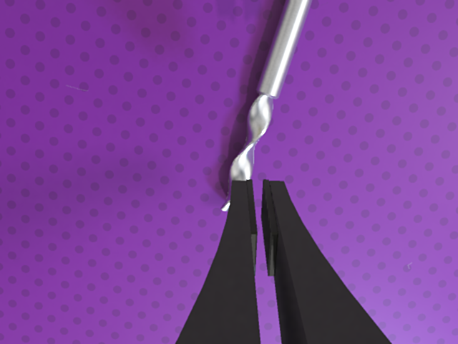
Question: In this image, is the drill bit less than 4 cm from the tips of the fingers?
a: No b: Yes
Answer: a

Question: Forward gap along the tool axis between gripper tips and the spot at <85, 117>?
a: 3 cm b: 5 cm
Answer: b

Question: Please report the up or down distance, in the wrist camera image, between the gripper's pointing line and the spot at <28, 249>.
a: up: 5 cm b: down: 5 cm
Answer: b

Question: how far till the fingertips are even with the spot at <288, 153>
a: 3 cm b: 2 cm c: 7 cm d: 5 cm
Answer: d

Question: how far left-right is the spot at <85, 117> relative to the hand
a: right: 8 cm b: left: 8 cm
Answer: b

Question: Left or right: which way must the jaws travel to line up with the spot at <288, 153>?
a: right b: left
Answer: a

